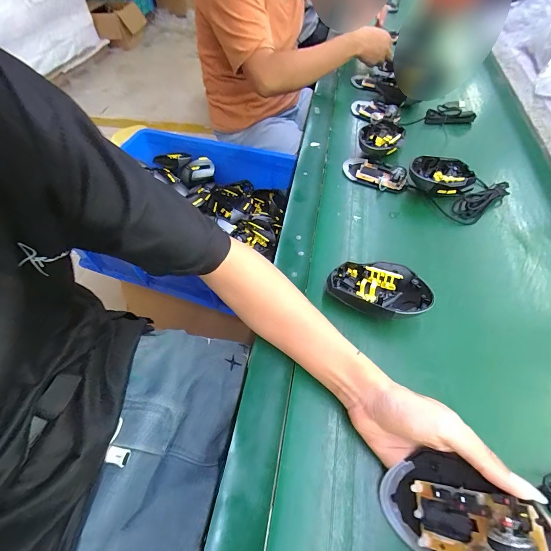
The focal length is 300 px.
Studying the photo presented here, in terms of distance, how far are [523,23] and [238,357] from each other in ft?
3.733

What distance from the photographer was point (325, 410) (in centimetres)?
31.4

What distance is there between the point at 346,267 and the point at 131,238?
0.255 metres

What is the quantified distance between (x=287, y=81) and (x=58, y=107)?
0.635 metres

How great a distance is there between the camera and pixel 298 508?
267 mm

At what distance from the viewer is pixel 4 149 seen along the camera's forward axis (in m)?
0.176

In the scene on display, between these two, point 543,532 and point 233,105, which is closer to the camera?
point 543,532

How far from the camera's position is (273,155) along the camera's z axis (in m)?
0.856

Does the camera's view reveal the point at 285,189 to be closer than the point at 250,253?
No

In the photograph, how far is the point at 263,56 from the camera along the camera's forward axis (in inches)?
27.13

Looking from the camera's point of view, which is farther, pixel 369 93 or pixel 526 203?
pixel 369 93

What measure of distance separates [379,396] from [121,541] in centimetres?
31.5

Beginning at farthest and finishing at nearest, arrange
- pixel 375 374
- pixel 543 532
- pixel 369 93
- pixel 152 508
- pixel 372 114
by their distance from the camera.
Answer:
pixel 369 93 → pixel 372 114 → pixel 152 508 → pixel 375 374 → pixel 543 532

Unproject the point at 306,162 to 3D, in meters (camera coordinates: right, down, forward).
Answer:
(0.058, -0.210, 0.564)

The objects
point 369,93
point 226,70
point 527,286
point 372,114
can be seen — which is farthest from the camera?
point 226,70

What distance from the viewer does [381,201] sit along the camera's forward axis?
0.497 meters

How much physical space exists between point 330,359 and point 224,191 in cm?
73.7

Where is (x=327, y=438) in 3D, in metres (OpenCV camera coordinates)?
(0.052, 0.162, 0.302)

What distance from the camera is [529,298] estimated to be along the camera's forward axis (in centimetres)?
38.4

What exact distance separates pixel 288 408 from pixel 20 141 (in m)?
0.307

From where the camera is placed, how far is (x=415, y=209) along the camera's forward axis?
18.88 inches

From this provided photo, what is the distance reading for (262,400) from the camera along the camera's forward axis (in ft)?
1.055

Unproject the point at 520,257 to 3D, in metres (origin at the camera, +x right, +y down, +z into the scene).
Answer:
(0.341, -0.025, 0.420)
